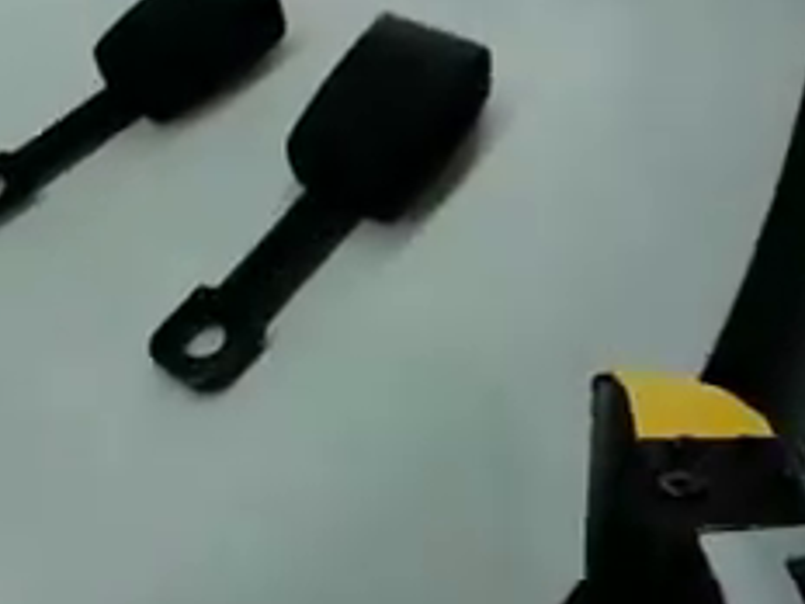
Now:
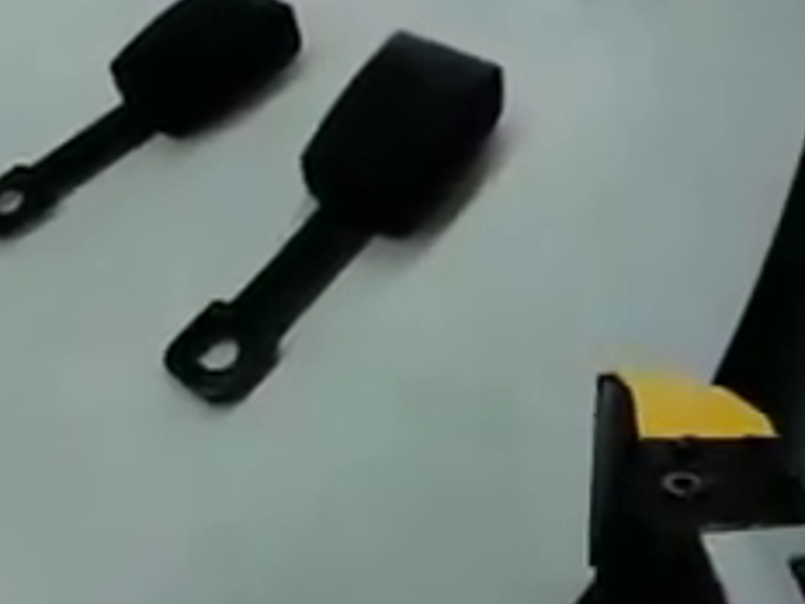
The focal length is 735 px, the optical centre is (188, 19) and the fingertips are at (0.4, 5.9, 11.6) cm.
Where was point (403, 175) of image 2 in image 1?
[389, 159]
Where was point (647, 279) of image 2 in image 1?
[633, 264]
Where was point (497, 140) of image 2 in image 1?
[484, 123]
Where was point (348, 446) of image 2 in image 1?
[340, 435]
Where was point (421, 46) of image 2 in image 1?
[407, 29]
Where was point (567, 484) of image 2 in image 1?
[562, 483]
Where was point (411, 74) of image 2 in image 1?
[396, 57]
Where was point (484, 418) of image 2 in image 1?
[474, 408]
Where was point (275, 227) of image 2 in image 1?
[262, 212]
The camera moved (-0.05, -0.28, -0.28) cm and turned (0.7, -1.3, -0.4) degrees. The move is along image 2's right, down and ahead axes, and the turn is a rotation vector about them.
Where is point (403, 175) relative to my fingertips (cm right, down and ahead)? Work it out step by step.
Same point in image 1: (389, 159)
Lens distortion: small
With the camera's turn undone = (389, 159) rotated by (-0.7, 1.3, 0.4) degrees = (407, 171)
Disparity in x = 407 - 403 = 4 px, too small to triangulate
Depth: about 23.5 cm
Right of the camera: about 7.2 cm
Down from the camera: about 5.2 cm
Offset = (right, down, depth) - fingertips = (7.2, 5.2, 23.5) - (0.4, 5.9, 11.6) = (6.8, -0.7, 11.9) cm
Would the fingertips close on that exact spot? no
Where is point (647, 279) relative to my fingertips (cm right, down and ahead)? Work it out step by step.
Same point in image 1: (633, 264)
Lens distortion: too large to triangulate
Depth: about 19.9 cm
Right of the camera: about 15.3 cm
Down from the camera: about 8.6 cm
Offset = (right, down, depth) - fingertips = (15.3, 8.6, 19.9) - (0.4, 5.9, 11.6) = (14.9, 2.7, 8.3) cm
Would the fingertips close on that exact spot? no
